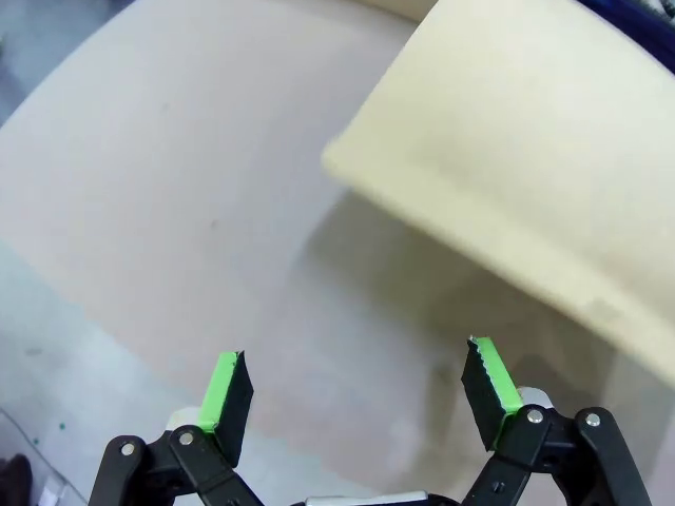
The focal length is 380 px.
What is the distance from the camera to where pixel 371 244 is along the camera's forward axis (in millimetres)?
190

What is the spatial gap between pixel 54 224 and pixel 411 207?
204 millimetres

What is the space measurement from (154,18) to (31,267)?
0.740ft

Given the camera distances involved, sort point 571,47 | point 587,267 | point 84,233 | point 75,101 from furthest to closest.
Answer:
point 75,101, point 84,233, point 571,47, point 587,267

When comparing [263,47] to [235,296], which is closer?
[235,296]

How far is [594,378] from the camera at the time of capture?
0.558 feet

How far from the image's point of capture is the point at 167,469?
8.4 centimetres

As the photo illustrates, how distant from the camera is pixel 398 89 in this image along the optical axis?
133mm

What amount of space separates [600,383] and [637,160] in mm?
122

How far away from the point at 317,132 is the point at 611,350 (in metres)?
0.21

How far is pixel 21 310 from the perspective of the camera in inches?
7.64

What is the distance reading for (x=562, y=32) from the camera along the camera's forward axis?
15.1 cm

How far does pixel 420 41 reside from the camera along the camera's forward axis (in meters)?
0.14

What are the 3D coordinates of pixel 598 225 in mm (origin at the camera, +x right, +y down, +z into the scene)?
(93, -12, 114)

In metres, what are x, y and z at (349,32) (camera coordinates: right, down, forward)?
(0.009, -0.168, 0.250)

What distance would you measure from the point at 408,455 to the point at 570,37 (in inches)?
8.81

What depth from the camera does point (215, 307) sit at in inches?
6.84

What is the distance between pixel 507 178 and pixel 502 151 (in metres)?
0.01

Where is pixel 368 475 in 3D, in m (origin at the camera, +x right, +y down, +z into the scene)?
(0.014, 0.097, 0.151)

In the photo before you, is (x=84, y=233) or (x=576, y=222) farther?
(x=84, y=233)

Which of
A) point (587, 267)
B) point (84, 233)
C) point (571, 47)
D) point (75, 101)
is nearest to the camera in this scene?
point (587, 267)

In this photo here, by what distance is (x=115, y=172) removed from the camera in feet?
0.65

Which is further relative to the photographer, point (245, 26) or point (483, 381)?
point (245, 26)
